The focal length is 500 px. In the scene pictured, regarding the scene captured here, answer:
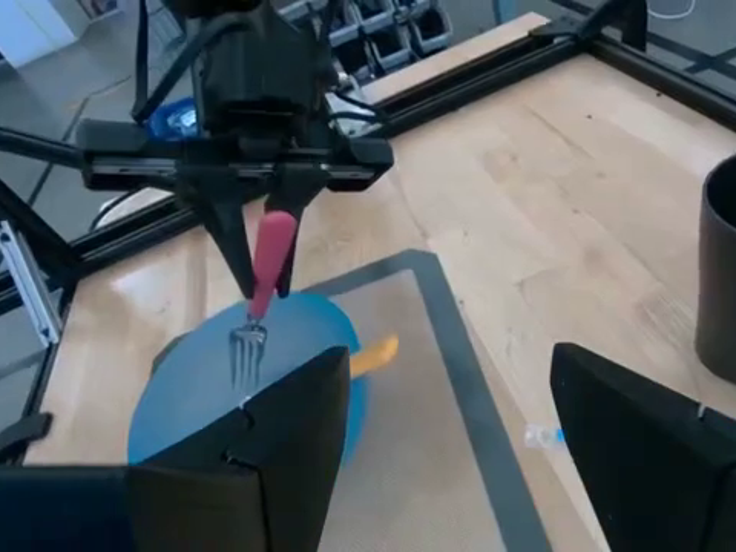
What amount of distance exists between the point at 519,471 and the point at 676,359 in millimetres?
129

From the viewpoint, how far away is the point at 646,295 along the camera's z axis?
353mm

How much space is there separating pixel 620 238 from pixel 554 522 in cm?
23.5

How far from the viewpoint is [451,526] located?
0.972 ft

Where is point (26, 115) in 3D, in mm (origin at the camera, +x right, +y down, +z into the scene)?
(-2734, -1288, 4156)

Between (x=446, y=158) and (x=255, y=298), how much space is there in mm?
343

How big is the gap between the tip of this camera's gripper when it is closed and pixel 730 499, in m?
0.06

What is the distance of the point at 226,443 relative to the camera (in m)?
0.06

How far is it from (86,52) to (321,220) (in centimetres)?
564.1

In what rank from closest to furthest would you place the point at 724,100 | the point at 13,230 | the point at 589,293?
the point at 589,293
the point at 724,100
the point at 13,230

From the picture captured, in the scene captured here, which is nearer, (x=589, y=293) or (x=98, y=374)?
(x=589, y=293)

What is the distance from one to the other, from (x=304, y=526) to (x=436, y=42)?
2.23 meters

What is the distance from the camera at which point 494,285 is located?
1.356 ft

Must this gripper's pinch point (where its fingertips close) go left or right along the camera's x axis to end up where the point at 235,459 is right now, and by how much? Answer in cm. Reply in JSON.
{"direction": "left", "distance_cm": 3.4}

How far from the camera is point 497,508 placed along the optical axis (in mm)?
293

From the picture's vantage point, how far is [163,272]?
60.9 centimetres

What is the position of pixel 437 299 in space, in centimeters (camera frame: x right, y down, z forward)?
(6.1, 2.1, 42.5)

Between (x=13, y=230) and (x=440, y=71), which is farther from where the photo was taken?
(x=440, y=71)

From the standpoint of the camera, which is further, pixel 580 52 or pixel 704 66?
pixel 704 66

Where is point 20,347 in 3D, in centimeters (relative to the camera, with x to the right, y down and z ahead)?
(-153.9, 31.8, 229.3)

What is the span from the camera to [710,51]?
1947mm

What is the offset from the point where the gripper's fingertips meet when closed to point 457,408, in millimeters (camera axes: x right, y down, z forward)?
(46, 75, 240)

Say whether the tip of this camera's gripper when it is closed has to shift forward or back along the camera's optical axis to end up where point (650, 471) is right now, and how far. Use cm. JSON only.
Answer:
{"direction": "back", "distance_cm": 4.0}

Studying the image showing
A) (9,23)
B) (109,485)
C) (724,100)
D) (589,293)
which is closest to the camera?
(109,485)

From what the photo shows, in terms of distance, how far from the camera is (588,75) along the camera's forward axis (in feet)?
1.91

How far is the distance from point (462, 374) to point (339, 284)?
166mm

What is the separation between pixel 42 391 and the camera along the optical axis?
532 mm
